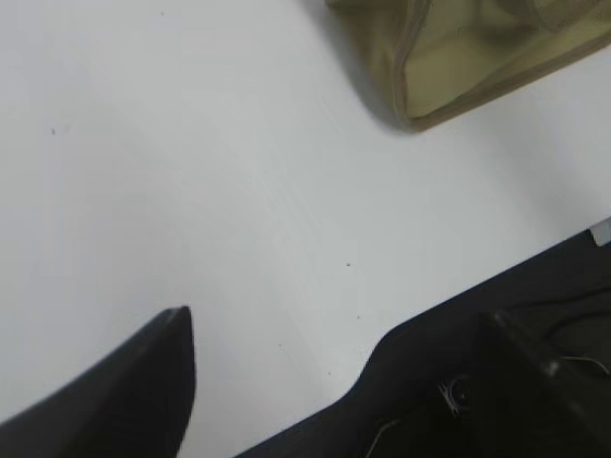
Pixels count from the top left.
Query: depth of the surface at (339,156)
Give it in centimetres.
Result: Maybe 39.8 centimetres.
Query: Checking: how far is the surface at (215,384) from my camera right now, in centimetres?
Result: Roughly 35.2 centimetres.
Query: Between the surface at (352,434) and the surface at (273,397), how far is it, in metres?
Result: The distance is about 0.610 metres.
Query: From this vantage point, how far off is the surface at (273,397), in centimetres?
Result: Around 35.1 centimetres.
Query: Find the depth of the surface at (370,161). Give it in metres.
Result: Its depth is about 0.397 metres.
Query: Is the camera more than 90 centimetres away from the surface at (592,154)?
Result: no
